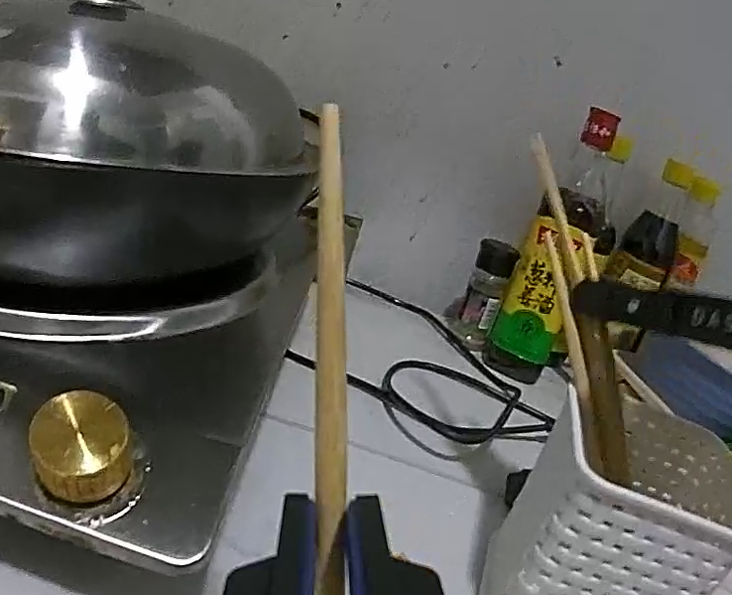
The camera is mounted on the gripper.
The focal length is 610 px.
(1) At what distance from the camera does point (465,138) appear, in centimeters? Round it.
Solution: 62cm.
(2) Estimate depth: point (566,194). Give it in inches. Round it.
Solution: 21in.
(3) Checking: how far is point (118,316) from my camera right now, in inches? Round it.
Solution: 11in.
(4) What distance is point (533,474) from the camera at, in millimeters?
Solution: 304mm.
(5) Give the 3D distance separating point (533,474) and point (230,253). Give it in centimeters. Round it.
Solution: 20cm.
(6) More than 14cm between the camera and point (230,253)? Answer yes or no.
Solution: Yes.
